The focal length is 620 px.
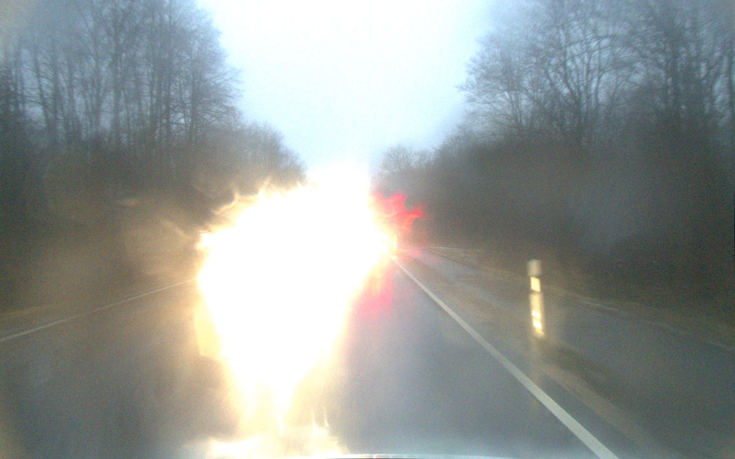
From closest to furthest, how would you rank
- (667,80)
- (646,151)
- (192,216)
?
(646,151), (667,80), (192,216)

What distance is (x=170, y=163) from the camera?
3164 cm

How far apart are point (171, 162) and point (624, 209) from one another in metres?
21.8

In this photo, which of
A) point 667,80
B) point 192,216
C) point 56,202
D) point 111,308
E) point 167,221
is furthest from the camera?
point 192,216

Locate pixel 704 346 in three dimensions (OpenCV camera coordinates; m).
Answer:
(5.00, 1.74, 9.34)

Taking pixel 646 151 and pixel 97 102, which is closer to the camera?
pixel 646 151

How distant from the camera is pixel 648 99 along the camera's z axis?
2199 centimetres

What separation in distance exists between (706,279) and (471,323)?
15.2 m

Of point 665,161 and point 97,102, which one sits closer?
point 665,161

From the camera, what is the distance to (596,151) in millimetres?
32607

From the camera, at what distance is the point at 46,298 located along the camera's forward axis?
61.3 feet

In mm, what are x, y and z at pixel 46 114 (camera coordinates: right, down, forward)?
(-18314, -5963, 34628)

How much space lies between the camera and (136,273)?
2829 cm

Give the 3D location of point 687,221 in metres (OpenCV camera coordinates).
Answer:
(10.98, -0.16, 21.63)

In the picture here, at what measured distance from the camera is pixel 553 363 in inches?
288

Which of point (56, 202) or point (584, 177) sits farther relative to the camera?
point (584, 177)

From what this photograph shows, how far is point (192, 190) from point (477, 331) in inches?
1604

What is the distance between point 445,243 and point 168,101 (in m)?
32.4

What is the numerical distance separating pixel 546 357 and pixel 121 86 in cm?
2972

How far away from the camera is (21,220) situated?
30131 millimetres

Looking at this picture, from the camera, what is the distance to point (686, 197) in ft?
70.6

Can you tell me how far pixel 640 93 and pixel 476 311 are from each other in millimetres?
13447

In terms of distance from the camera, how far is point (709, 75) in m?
22.7
